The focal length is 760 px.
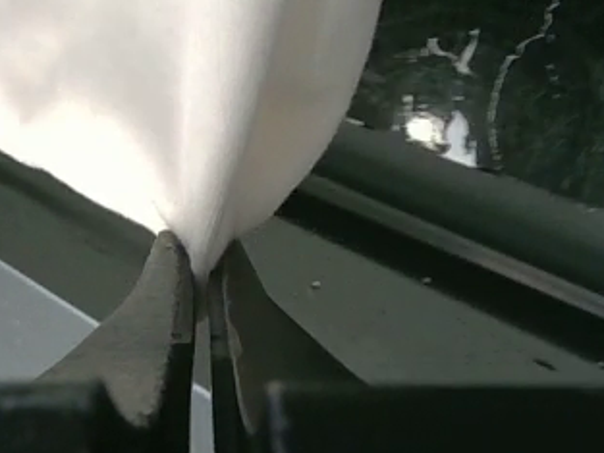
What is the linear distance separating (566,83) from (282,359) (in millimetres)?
92

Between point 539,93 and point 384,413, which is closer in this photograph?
point 384,413

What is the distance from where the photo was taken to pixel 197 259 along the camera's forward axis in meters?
0.13

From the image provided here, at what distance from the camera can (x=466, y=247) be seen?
0.20 metres

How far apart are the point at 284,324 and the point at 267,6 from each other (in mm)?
60

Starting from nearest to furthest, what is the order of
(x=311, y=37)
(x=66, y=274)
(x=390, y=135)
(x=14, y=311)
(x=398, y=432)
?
1. (x=398, y=432)
2. (x=311, y=37)
3. (x=390, y=135)
4. (x=66, y=274)
5. (x=14, y=311)

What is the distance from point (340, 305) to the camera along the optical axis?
0.23 meters

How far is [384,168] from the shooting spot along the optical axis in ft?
0.65

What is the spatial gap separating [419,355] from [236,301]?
0.13 meters

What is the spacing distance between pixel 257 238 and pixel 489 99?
0.10 metres

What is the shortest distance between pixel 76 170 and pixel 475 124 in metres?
0.10

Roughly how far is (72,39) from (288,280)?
0.10 metres

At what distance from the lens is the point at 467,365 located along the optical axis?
0.712ft

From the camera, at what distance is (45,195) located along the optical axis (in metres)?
0.30

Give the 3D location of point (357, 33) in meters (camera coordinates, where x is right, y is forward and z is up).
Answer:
(0.011, 0.145, 0.037)

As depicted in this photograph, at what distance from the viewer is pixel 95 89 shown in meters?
0.18

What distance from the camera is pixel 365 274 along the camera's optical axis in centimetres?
21.9

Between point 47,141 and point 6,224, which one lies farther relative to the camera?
point 6,224

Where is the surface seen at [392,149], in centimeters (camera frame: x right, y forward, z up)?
(2.2, 19.1, 1.9)

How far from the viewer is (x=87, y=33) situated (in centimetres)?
17.2

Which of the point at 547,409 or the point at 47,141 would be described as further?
the point at 47,141

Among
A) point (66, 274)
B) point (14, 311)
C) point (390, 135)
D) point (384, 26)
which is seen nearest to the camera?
point (384, 26)

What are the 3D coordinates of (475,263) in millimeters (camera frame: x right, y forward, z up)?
(44, 201, -9)
